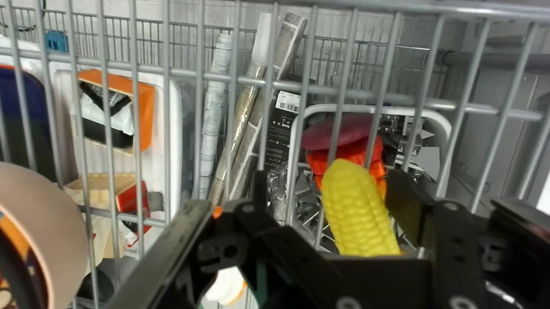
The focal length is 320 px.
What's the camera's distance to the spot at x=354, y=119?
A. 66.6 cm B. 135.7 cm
A
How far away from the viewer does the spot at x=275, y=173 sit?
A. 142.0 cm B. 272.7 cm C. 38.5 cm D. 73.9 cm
D
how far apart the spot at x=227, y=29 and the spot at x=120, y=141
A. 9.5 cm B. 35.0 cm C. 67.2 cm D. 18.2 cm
B
